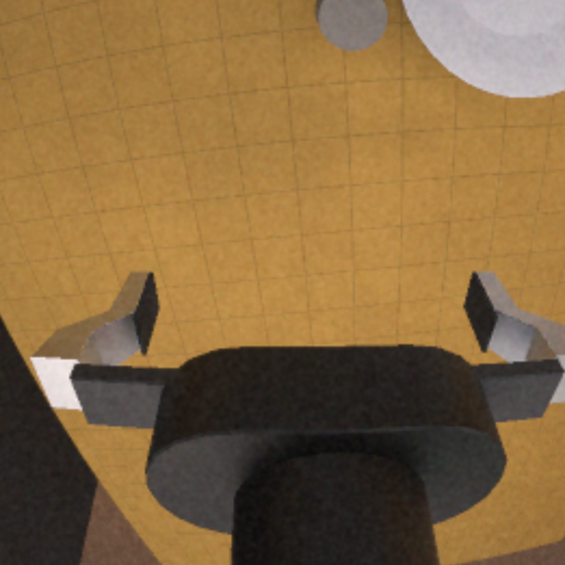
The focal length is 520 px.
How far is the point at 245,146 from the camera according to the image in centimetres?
32.3

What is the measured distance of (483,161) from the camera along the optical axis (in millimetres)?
330

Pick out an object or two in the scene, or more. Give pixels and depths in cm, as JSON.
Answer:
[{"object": "cylinder", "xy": [351, 16], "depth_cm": 24.6}]

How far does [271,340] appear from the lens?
1.402ft

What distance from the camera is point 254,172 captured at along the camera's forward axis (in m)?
0.34

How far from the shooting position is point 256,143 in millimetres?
322
